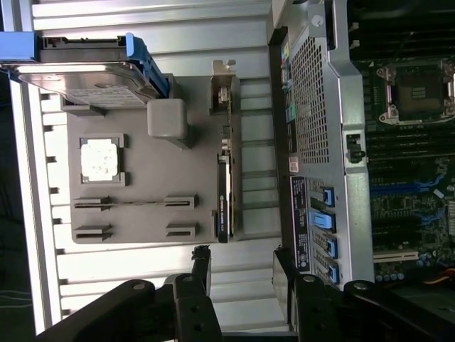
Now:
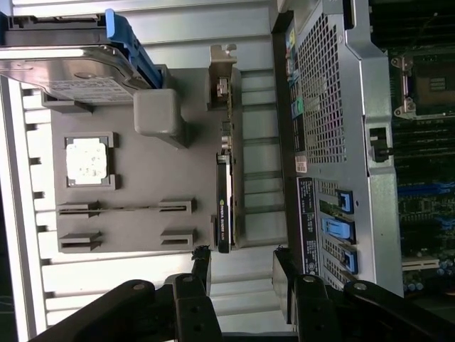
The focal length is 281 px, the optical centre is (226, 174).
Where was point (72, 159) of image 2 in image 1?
[86, 158]
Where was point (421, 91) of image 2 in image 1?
[403, 99]
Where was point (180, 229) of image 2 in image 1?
[183, 222]
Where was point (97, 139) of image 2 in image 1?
[109, 140]
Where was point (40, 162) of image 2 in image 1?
[55, 161]
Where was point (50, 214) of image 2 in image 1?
[65, 208]
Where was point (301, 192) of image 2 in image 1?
[294, 190]
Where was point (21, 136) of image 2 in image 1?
[39, 136]
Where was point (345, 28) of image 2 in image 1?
[328, 49]
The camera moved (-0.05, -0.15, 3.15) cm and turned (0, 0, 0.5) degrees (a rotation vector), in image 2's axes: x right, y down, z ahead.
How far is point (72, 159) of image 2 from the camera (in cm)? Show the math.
Same point in image 1: (86, 158)
Lens distortion: small
Corrected for the turn = (86, 158) rotated by (0, 0, -0.5) degrees = (86, 159)
Shift in x = 86 - 72 = 14 px
Pixels from centre = 86 - 226 = -140 px
Depth = (focal length * move right - pixels from centre * move ahead) / shift = (281 * (-0.05) - (-140) * 3.15) / 14 = (-14.05 - (-441)) / 14 = 426.95 / 14 = 30.5 cm
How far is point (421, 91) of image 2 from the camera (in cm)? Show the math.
Same point in image 1: (403, 99)
Lens distortion: small
Corrected for the turn = (403, 99) rotated by (0, 0, -0.5) degrees = (402, 97)
Shift in x = 402 - 421 = -19 px
Pixels from centre = 402 - 226 = 176 px
Depth = (focal length * move right - pixels from centre * move ahead) / shift = (281 * (-0.05) - 176 * 3.15) / (-19) = (-14.05 - 554.4) / (-19) = -568.45 / (-19) = 29.9 cm
